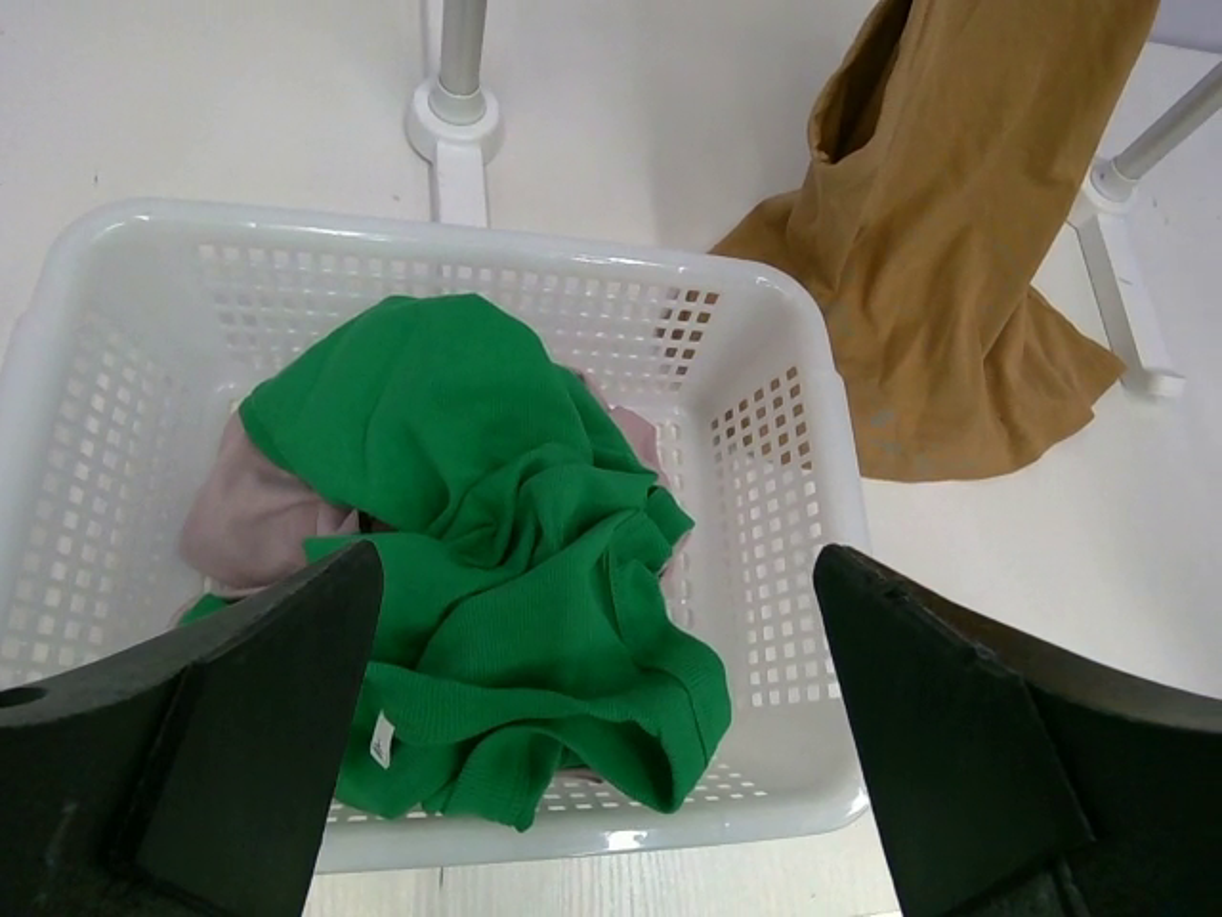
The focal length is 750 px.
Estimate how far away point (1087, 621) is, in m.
0.47
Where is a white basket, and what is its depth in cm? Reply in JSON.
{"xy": [172, 304], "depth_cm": 34.4}
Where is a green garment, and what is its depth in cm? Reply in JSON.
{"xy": [531, 658], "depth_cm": 26.6}
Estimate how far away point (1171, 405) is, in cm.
55.6
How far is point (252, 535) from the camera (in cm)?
33.9
